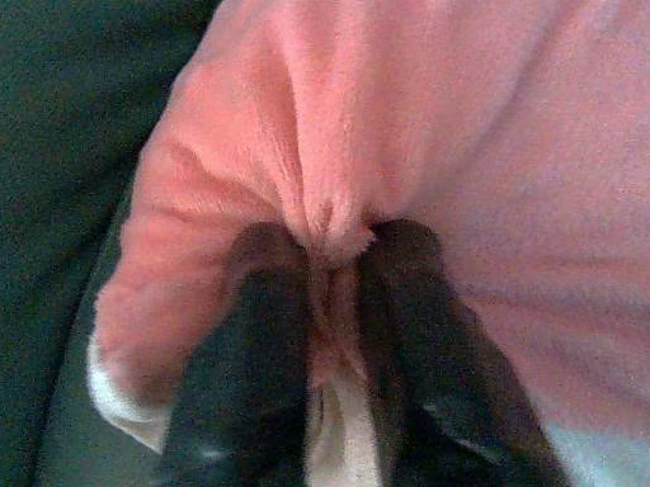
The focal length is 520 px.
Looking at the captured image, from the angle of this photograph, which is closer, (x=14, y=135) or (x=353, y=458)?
(x=353, y=458)

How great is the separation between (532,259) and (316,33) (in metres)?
0.055

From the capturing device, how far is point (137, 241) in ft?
0.350

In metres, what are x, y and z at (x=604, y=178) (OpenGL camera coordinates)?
(0.048, 0.011, -0.091)

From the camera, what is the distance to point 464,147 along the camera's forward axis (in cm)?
9.0

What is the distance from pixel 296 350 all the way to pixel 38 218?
5.12 inches

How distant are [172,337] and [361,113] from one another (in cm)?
4.8

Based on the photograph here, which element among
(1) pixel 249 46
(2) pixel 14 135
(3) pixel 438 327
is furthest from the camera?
(2) pixel 14 135

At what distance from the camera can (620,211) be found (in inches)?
3.57

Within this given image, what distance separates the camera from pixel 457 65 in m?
0.087

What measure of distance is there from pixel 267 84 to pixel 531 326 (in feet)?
0.205

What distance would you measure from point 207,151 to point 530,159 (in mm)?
59

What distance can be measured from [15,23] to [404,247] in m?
0.143

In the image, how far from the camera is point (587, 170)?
9.1cm

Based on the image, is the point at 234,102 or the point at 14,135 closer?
the point at 234,102

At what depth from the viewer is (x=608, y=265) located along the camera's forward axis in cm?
9.2

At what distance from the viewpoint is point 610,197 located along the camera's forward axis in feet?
0.298

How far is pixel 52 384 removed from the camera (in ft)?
0.545

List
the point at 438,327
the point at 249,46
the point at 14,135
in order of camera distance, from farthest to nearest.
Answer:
the point at 14,135
the point at 249,46
the point at 438,327

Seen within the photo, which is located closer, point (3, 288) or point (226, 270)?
point (226, 270)

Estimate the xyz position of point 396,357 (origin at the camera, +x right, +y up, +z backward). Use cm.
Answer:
(0.9, -1.4, -6.5)

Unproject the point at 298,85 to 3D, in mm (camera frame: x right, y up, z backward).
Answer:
(-4, 27, -86)

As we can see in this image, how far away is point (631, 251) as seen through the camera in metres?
0.091
